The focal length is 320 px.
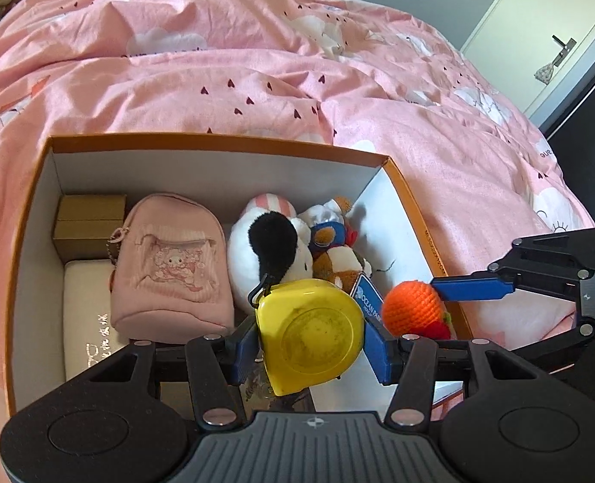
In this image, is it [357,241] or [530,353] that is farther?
[357,241]

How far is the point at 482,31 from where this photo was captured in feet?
5.820

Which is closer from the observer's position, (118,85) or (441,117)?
(118,85)

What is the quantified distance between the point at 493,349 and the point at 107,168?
257 mm

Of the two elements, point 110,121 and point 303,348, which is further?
point 110,121

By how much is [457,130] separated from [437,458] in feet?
1.521

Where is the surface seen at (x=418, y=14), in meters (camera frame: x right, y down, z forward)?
(0.824, -1.612, 1.720)

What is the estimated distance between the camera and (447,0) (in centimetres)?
160.2

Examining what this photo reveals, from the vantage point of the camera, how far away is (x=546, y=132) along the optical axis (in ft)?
5.153

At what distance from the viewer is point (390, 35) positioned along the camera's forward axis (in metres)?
0.870

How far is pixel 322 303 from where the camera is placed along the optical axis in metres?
0.128

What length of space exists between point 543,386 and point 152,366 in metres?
0.103

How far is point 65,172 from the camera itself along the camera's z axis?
19.5cm

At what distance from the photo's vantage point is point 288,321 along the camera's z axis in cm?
12.6

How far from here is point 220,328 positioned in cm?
21.0

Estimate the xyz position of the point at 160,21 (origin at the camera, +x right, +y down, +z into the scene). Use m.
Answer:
(-0.228, -0.357, 0.396)

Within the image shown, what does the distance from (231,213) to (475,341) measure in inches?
9.99

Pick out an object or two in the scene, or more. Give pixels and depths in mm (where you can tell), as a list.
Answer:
- yellow tape measure [311, 344]: 131 mm
- pink pouch [169, 261]: 213 mm
- white case [88, 317]: 198 mm
- door [570, 29]
- ball [412, 307]: 185 mm
- orange-rimmed cardboard box [211, 141]: 222 mm
